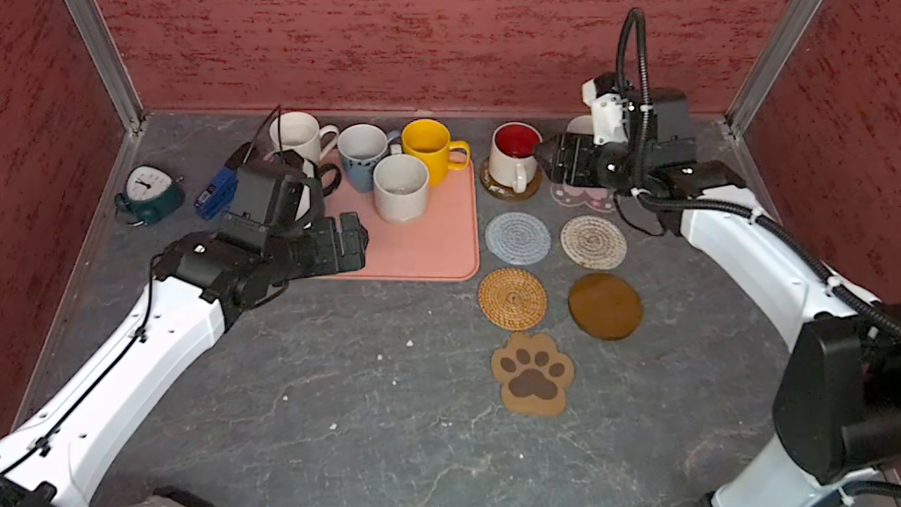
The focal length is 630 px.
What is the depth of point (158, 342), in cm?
49.2
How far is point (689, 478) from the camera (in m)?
0.827
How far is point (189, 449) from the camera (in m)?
0.848
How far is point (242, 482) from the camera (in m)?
0.822
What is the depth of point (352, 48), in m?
1.149
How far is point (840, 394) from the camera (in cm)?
46.3
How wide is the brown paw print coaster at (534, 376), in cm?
12.1
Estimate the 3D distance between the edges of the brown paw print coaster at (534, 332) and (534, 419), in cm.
12.2
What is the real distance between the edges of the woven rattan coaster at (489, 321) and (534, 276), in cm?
10.6
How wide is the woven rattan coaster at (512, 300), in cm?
10.1
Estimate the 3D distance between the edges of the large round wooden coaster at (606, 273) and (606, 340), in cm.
10.7
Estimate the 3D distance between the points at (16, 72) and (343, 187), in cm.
52.0
